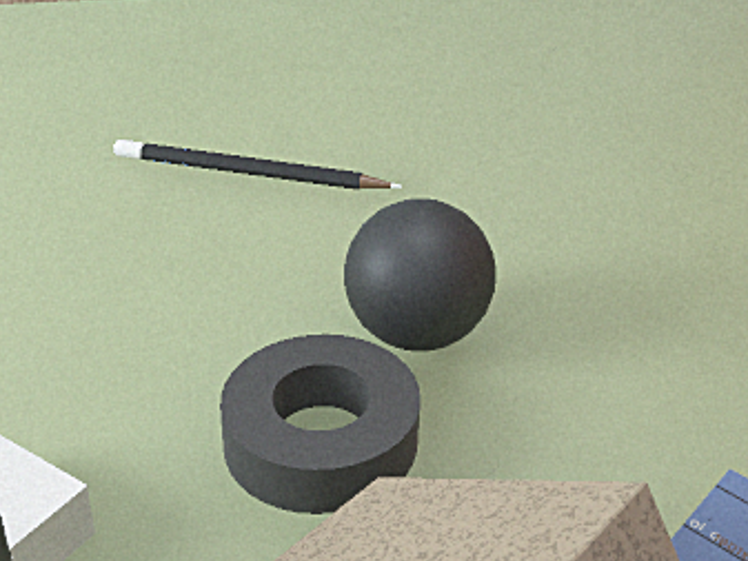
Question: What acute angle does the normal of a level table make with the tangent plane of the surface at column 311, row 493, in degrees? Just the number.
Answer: 0

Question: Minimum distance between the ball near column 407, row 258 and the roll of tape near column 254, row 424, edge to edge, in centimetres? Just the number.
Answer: 0.7

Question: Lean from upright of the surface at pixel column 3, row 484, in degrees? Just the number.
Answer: 90

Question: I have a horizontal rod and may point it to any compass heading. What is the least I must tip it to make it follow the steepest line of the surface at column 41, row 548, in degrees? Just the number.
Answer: 90

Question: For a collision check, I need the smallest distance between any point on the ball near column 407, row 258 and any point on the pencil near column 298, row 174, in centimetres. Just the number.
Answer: 8.2

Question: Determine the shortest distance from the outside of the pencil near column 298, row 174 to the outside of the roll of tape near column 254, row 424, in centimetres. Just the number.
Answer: 13.3

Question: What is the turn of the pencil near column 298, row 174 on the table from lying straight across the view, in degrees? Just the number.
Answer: 13

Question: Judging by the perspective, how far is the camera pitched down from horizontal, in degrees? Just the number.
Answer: 35

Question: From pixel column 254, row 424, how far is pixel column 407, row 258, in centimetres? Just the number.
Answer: 7.6

